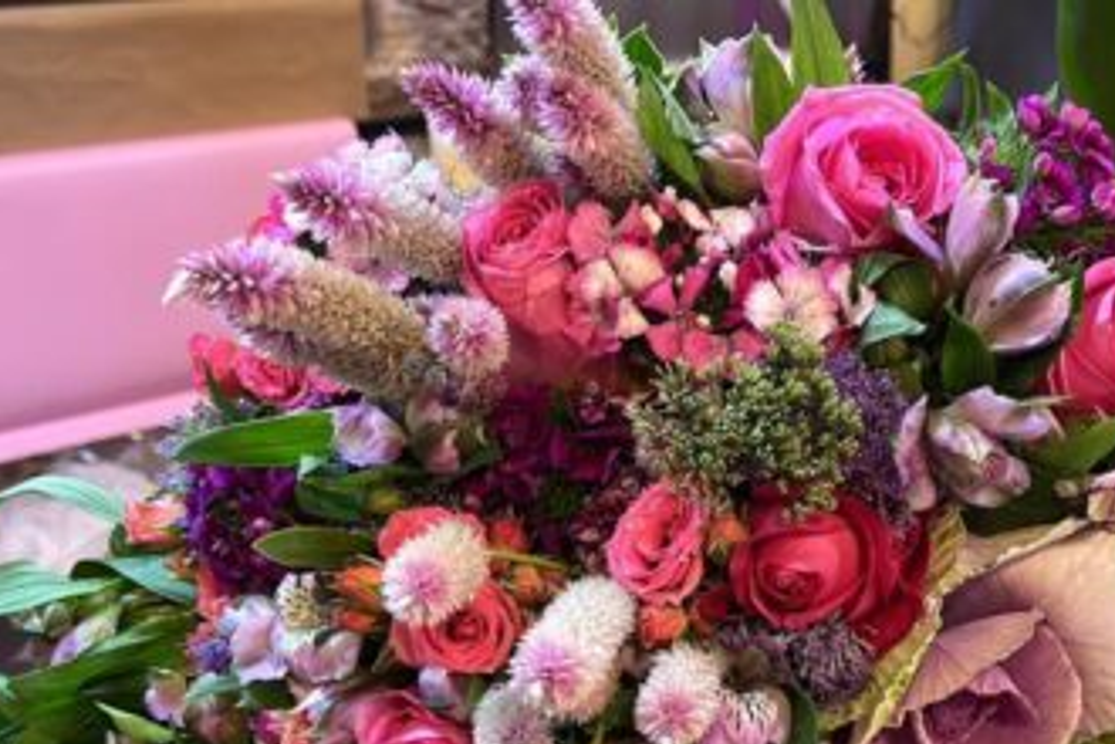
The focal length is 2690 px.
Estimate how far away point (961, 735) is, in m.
0.745
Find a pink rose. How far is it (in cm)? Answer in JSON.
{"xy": [859, 167], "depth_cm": 72.7}
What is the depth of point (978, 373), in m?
0.729
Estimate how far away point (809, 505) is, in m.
0.706
